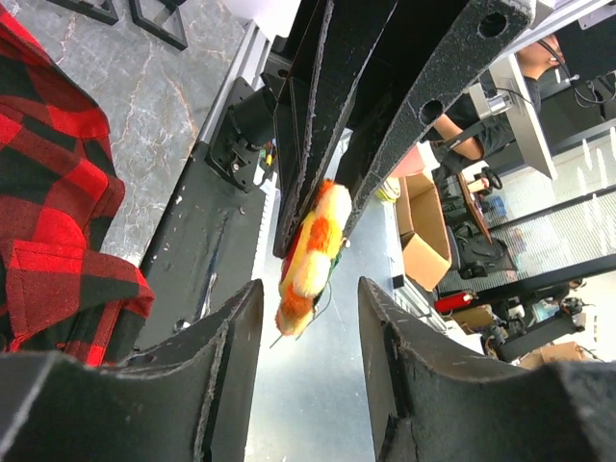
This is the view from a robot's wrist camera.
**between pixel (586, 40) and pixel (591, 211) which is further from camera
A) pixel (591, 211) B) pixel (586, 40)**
A

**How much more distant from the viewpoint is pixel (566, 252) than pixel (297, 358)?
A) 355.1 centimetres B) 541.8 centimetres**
A

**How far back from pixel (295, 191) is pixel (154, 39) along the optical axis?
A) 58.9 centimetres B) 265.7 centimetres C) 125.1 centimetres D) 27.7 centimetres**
D

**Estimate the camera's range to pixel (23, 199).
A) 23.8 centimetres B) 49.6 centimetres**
A

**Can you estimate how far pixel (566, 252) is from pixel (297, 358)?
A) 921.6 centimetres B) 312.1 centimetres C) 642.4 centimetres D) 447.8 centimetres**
D

